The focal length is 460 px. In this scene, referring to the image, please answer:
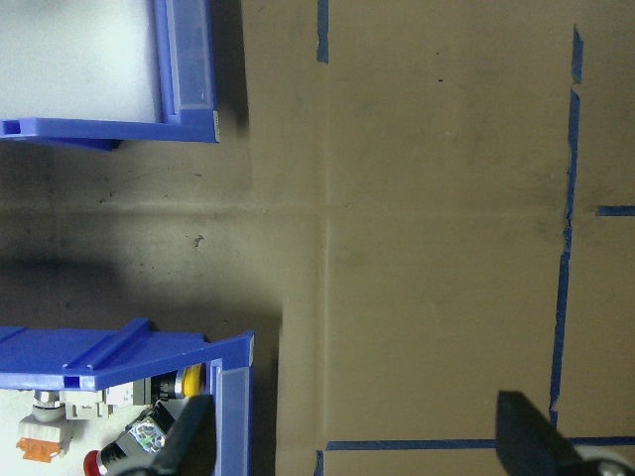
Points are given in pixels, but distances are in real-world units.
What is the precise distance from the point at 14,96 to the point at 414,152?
0.362 meters

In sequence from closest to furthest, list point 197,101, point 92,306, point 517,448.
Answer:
point 517,448
point 197,101
point 92,306

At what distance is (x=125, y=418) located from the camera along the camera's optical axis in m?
0.416

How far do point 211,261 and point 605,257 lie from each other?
0.381 metres

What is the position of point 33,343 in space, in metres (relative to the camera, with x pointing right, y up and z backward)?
(-0.231, -0.085, -0.367)

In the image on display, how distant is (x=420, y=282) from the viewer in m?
0.443

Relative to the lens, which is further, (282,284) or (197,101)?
(282,284)

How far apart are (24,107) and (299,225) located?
0.869ft

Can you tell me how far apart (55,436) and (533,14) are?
0.561 metres

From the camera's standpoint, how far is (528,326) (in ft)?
1.481

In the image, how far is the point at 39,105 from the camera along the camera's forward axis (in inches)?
15.93

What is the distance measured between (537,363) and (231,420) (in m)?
0.300

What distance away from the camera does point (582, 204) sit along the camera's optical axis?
17.30 inches

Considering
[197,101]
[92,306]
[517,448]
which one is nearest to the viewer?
[517,448]

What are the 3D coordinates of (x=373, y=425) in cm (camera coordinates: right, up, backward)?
(5.2, -18.8, -45.8)

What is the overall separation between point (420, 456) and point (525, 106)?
1.174ft

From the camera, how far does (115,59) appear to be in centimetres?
40.3

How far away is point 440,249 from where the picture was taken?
1.443ft

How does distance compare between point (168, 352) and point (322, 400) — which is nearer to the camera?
point (168, 352)

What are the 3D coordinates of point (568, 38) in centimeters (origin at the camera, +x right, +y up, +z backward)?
(22.7, 18.4, -42.2)

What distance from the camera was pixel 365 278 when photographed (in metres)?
0.441

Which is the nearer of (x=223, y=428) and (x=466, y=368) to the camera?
(x=223, y=428)

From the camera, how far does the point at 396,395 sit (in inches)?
17.92
